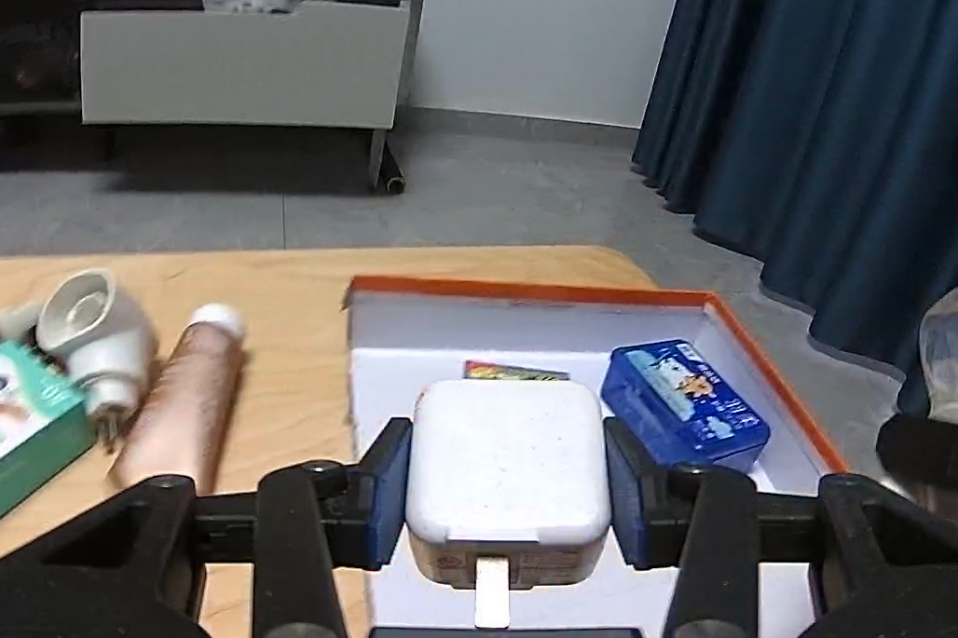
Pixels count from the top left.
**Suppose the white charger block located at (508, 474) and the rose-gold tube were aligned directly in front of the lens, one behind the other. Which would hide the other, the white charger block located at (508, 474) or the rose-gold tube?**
the white charger block

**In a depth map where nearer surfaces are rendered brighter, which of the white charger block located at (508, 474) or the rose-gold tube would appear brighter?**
the white charger block

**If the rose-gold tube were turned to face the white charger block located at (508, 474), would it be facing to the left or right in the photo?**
right

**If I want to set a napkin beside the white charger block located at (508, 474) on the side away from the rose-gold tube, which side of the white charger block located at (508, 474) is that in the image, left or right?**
right

